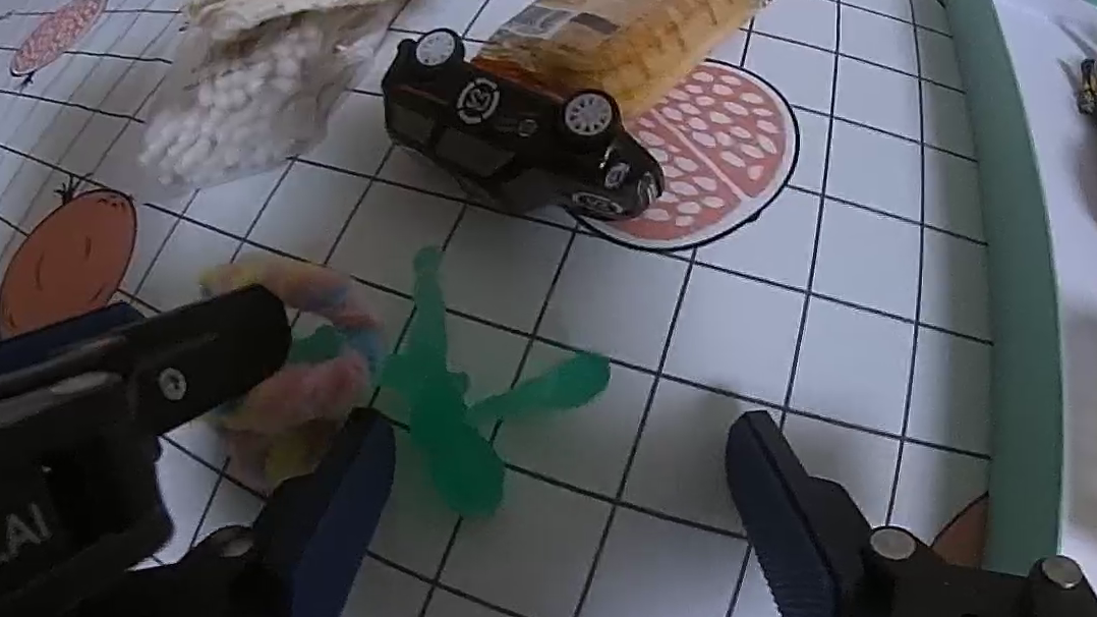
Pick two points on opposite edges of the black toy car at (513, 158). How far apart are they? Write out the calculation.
True span ≈ 2.8 cm
Endpoints: (496, 202), (542, 87)
Span in the image = √((542 − 496)² + (202 − 87)²) = 124 px
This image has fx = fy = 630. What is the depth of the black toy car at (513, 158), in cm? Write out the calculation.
Distance = focal length × true span / span in the image = 630 × 2.8 / 124 = 14.2 cm
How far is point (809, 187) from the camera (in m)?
0.152
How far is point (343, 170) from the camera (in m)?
0.167
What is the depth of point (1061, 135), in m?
0.150
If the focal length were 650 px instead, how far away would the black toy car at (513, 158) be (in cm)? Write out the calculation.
Distance = focal length × true span / span in the image = 650 × 2.8 / 124 = 14.7 cm
